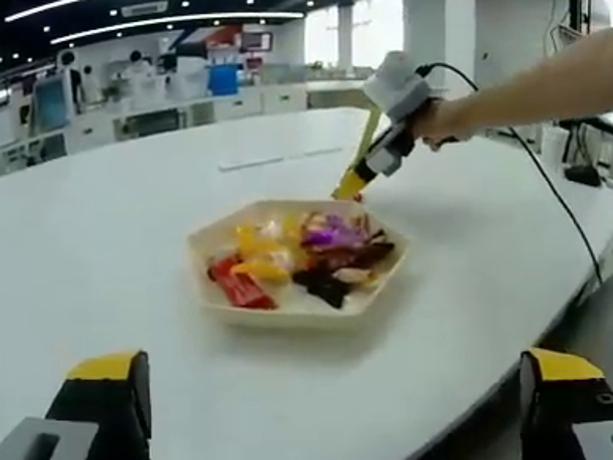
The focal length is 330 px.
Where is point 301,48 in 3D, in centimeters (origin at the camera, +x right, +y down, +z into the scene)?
(-13.3, -317.6, 521.2)

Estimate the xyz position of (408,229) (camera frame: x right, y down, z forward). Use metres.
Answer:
(0.123, 0.000, 0.389)

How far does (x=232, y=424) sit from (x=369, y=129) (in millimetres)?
363

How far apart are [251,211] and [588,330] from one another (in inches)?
15.33

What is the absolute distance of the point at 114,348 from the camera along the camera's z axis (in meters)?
0.224

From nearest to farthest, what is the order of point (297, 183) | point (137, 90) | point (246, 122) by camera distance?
1. point (297, 183)
2. point (246, 122)
3. point (137, 90)

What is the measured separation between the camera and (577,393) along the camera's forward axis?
63mm

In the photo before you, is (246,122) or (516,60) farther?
(516,60)

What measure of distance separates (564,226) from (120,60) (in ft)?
21.207

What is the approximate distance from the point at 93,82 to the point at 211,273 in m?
6.268

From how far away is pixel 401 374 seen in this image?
8.07 inches

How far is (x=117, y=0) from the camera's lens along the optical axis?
395.5 cm

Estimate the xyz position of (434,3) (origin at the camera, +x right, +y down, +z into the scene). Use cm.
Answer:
(159.2, -290.2, 331.3)

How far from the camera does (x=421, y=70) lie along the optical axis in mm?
350

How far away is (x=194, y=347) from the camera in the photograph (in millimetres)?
233

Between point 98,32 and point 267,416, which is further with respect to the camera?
point 98,32

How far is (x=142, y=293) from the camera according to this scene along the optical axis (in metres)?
0.290

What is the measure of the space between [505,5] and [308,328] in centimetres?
552.8

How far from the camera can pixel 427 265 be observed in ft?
1.045

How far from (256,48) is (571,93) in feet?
18.147

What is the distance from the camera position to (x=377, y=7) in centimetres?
452.3

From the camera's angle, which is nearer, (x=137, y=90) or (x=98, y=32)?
(x=137, y=90)

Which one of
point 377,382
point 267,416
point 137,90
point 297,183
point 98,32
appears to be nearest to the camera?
point 267,416
